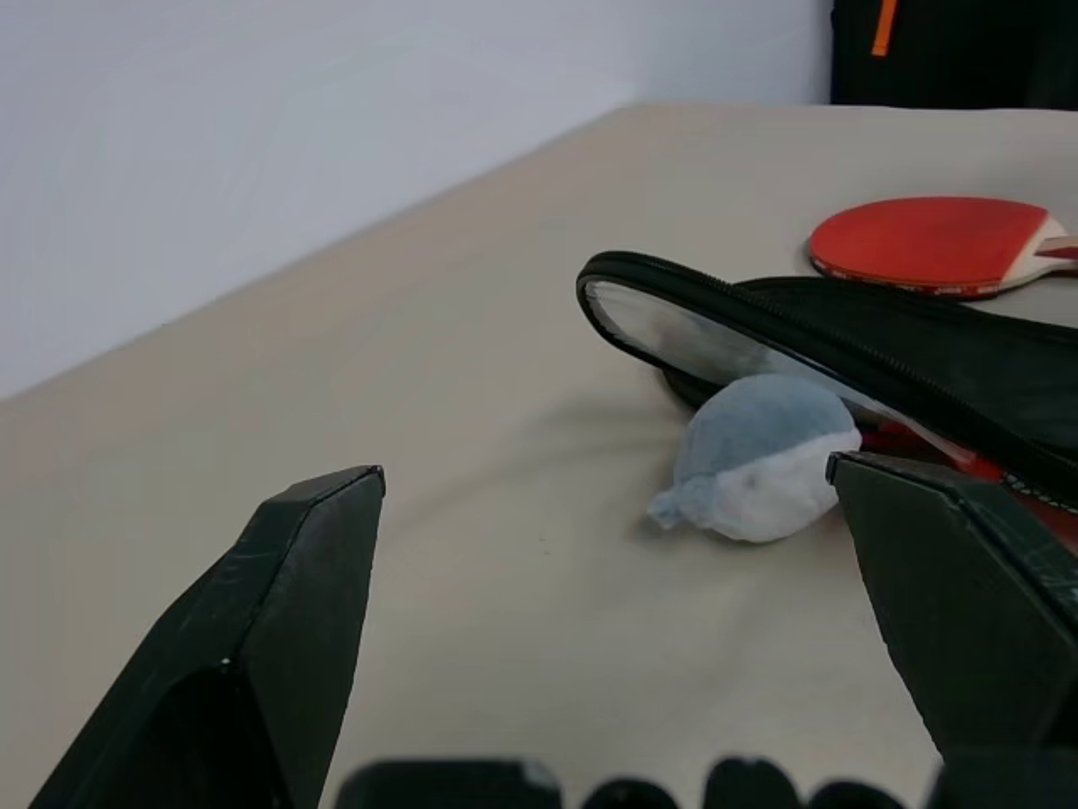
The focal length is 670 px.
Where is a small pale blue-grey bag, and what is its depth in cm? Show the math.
Pixel: (758, 481)
Opposite edges: (726, 536), (805, 378)
Size in the image = sqrt((805 - 726)**2 + (536 - 378)**2) = 177 px
Physical size ~ 6.0 cm
Distance from the camera = focal length * physical size / size in the image = 670 * 6.0 / 177 = 22.7 cm
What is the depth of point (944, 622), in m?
0.07
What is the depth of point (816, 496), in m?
0.22
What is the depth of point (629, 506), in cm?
28.3
